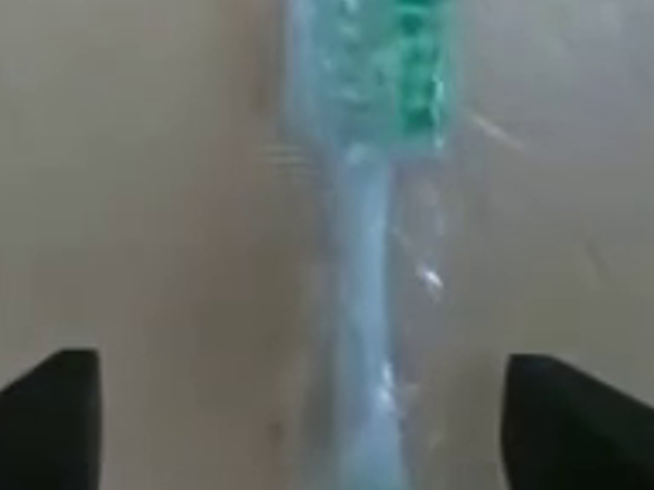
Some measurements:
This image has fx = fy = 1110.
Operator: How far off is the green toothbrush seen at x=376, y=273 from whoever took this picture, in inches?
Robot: About 4.7 in from the camera.
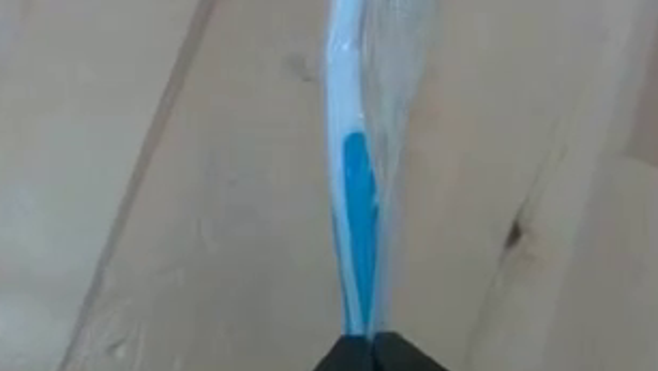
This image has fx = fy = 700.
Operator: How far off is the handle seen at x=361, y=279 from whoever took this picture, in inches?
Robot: About 5.2 in from the camera.
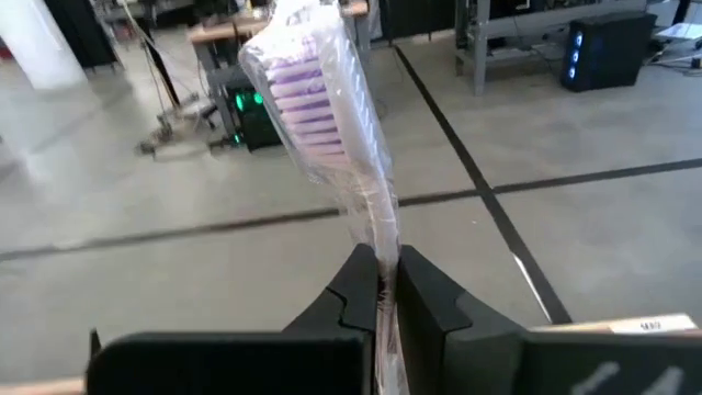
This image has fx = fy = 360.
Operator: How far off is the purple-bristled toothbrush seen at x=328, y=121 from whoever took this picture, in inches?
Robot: About 3.4 in from the camera.
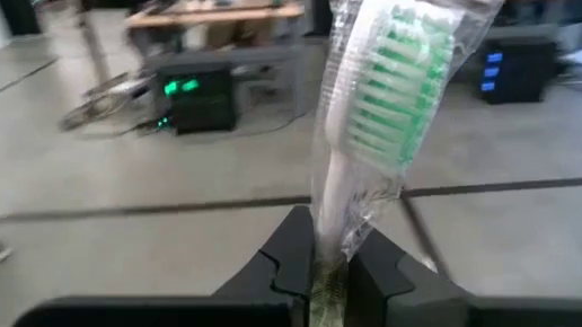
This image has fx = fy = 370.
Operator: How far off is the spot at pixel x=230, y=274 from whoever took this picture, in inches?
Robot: About 63.9 in from the camera.
